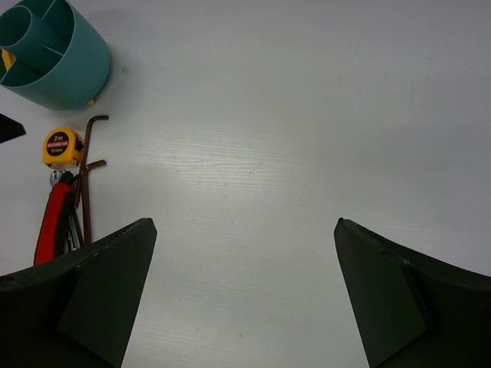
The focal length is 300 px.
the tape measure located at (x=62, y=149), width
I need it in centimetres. 6 cm
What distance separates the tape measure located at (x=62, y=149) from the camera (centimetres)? 45 cm
